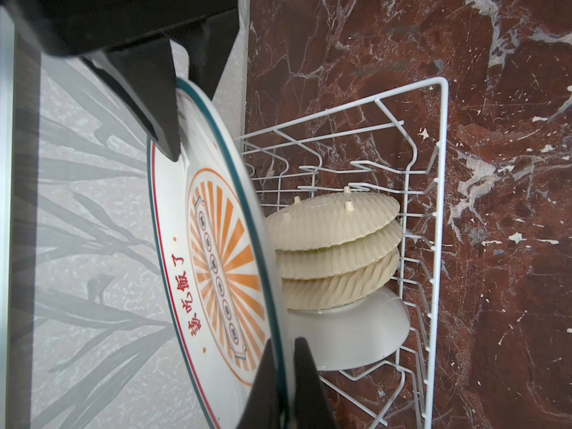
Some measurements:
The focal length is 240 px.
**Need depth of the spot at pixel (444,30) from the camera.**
~287 millimetres.

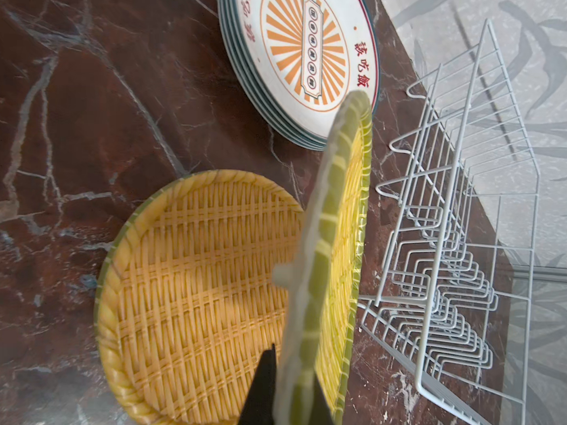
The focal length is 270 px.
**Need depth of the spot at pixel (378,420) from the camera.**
~357 millimetres.

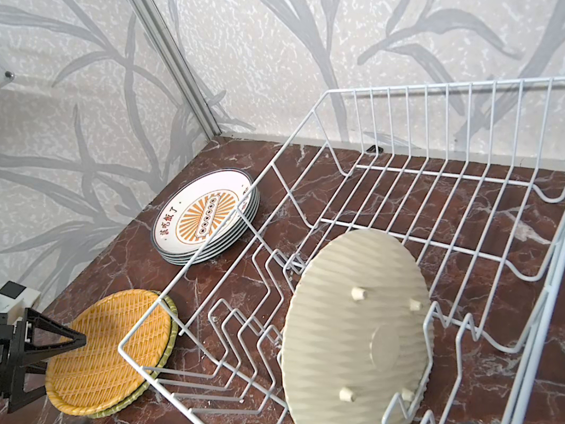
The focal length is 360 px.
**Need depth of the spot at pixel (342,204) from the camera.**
~559 millimetres.

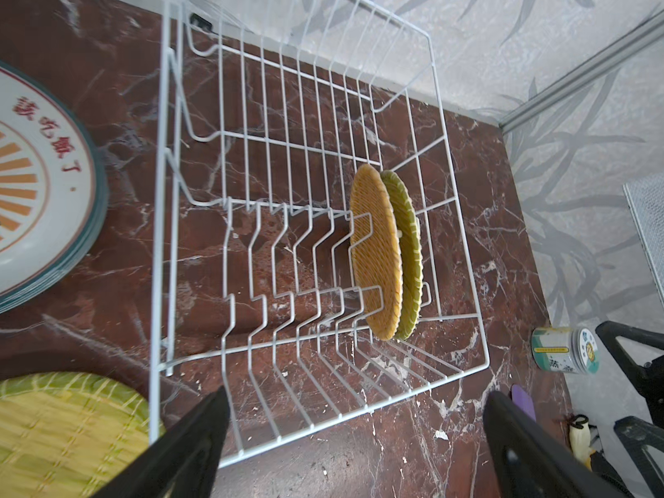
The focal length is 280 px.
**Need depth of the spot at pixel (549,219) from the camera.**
~668 millimetres.

